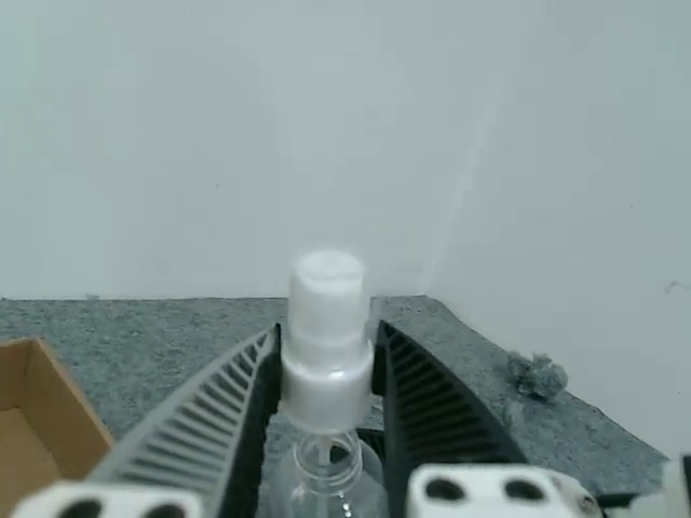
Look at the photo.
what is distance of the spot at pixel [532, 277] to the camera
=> 73.7 cm
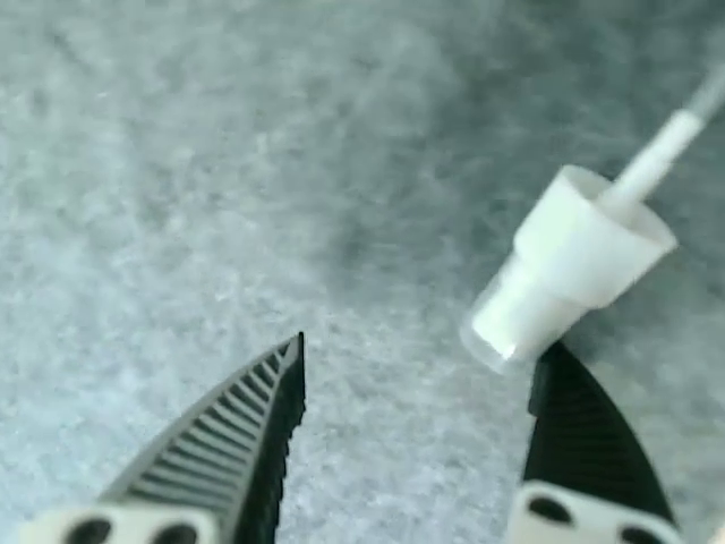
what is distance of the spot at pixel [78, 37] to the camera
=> 13.2 cm
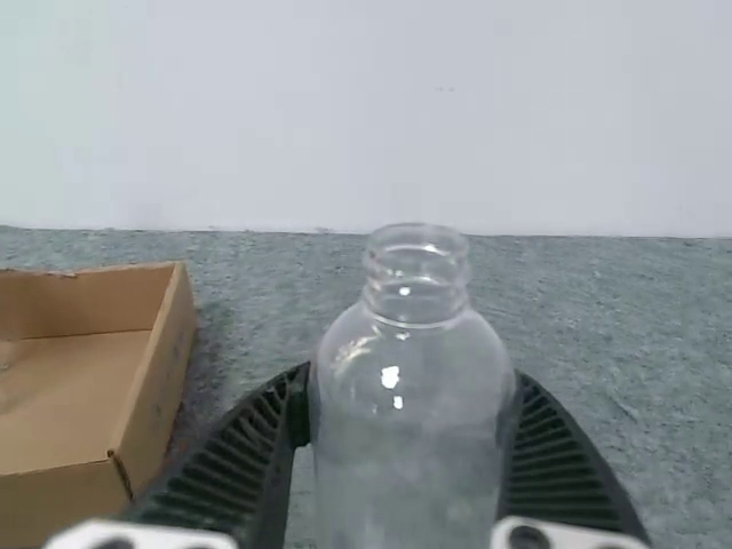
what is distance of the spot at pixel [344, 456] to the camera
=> 11.4 cm
